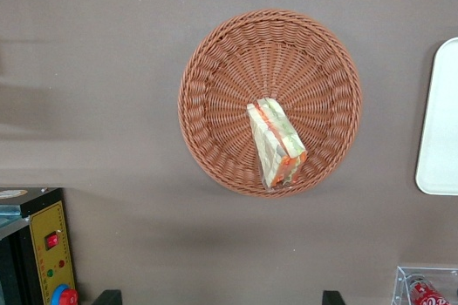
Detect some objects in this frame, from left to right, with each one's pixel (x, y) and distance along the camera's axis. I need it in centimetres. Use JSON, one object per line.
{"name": "wrapped sandwich", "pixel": [282, 154], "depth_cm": 47.6}
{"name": "brown wicker basket", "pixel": [290, 57], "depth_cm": 56.4}

